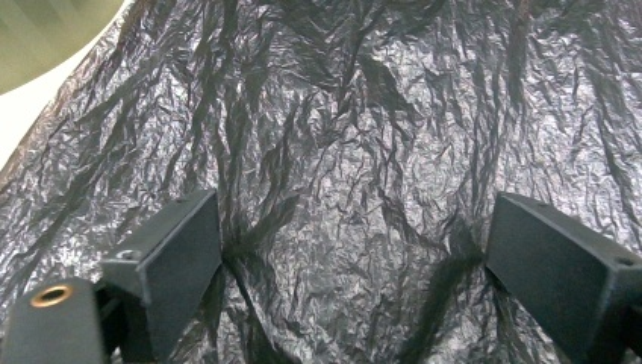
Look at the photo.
farther one between pixel (87,238) and pixel (342,116):
pixel (342,116)
pixel (402,114) ↔ pixel (53,108) distance:
14.2 centimeters
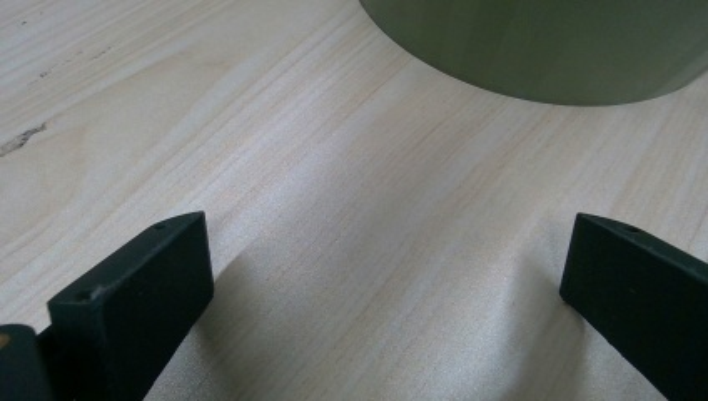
farther one between pixel (339,111) and pixel (368,301):
pixel (339,111)
pixel (645,67) ↔ pixel (368,301) distance:
10.9 centimeters
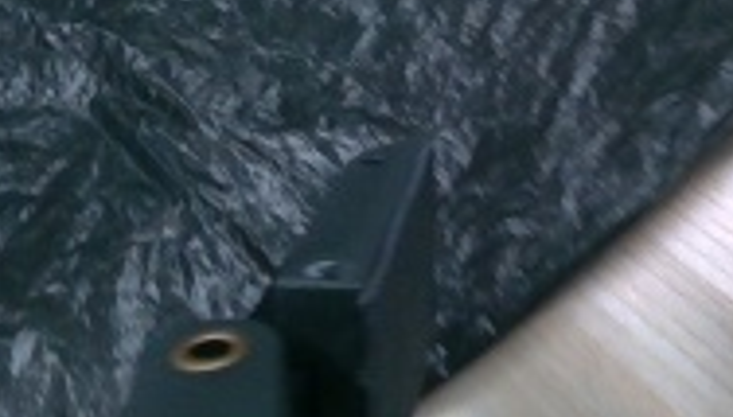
farther one between pixel (278,360) and pixel (543,305):
pixel (543,305)
pixel (707,302) ↔ pixel (727,37) distance:
4.3 centimeters
